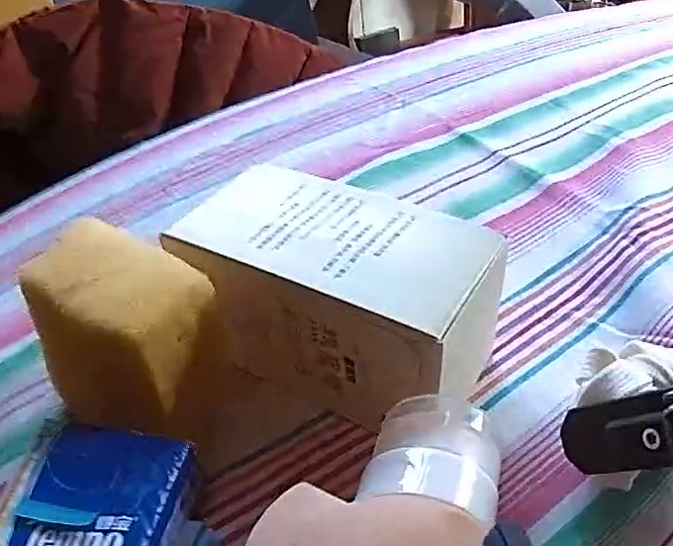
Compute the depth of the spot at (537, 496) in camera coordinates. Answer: 160 millimeters.
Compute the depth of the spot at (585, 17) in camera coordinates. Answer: 488 millimeters.
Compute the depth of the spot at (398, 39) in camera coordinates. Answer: 1479 millimeters.
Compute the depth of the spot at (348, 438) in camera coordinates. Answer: 182 millimeters.
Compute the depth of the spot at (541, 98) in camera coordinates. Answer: 354 millimeters.
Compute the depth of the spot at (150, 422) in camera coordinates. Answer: 162 millimeters.
